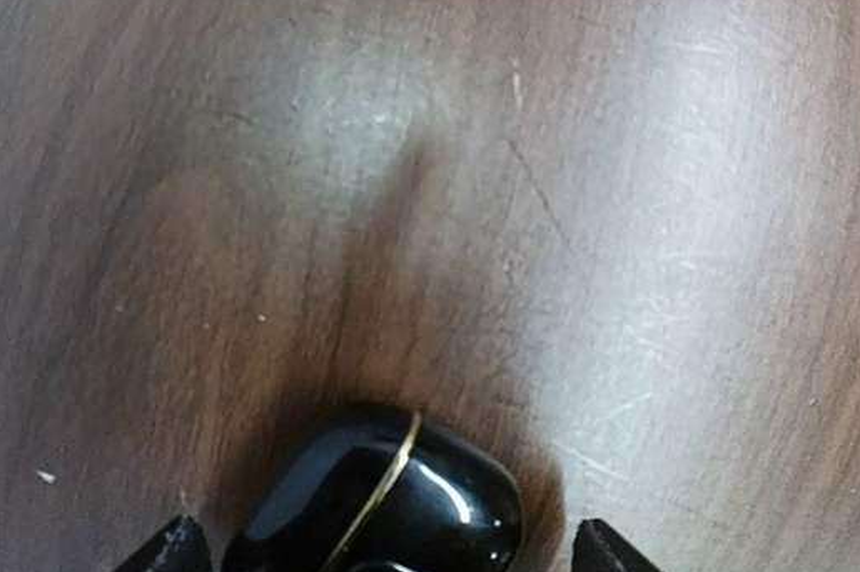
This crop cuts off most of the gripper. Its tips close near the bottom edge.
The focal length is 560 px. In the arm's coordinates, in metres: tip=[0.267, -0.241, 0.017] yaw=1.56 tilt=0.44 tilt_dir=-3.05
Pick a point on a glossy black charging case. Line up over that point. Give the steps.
Glossy black charging case: at (381, 541)
Where the gripper would land: (389, 553)
Offset right in the picture ≈ -0.001 m
Offset up in the picture ≈ 0.009 m
Picture right, in the arm's axes = (cos(yaw), sin(yaw)) = (cos(1.56), sin(1.56)) = (0.011, 1.000)
Picture up, in the arm's axes = (-sin(yaw), cos(yaw)) = (-1.000, 0.011)
Move = offset right * picture right + offset up * picture up = -0.001 * (0.011, 1.000) + 0.009 * (-1.000, 0.011) = (-0.009, -0.001) m
Target = tip + move = (0.267, -0.241) + (-0.009, -0.001) = (0.258, -0.242) m
Distance to move = sqrt((-0.009)^2 + (-0.001)^2) = 0.009 m
Lined up to begin with (within 0.02 m)? 0.009 < 0.02, so yes
